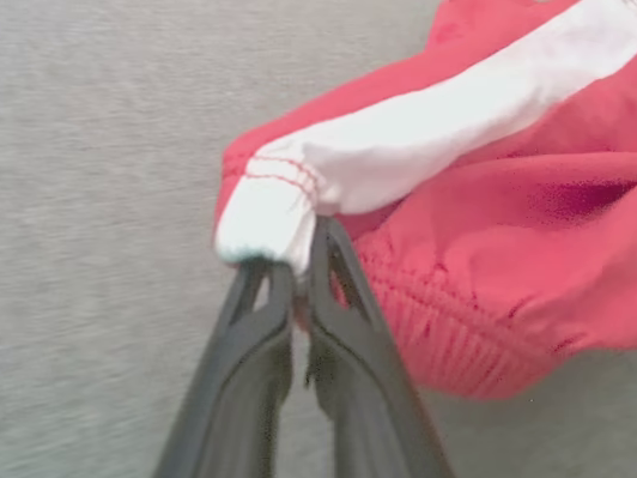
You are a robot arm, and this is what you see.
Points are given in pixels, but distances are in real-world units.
Q1. What's the length of the vector from the point at x=608, y=399 to the point at x=62, y=313? Answer in a sentence.
A1. I get 6.9 inches.

Q2. The point at x=62, y=313 — depth? Answer in a sentence.
A2. It's roughly 6.3 inches from the lens.

Q3. Quick one: depth of the point at x=212, y=62? Answer in a sentence.
A3. It's roughly 10.3 inches from the lens.

Q4. Distance from camera: which is greater, the point at x=225, y=113 or the point at x=149, y=322? Answer in a sentence.
A4. The point at x=225, y=113 is more distant.

Q5. nearer the camera? the point at x=304, y=48 or the point at x=608, y=399
Answer in a sentence.
A5. The point at x=608, y=399 sits closer.

Q6. Along the viewing direction, how far away is the point at x=145, y=46? Tell me briefly.
A6. Depth: 10.1 inches.

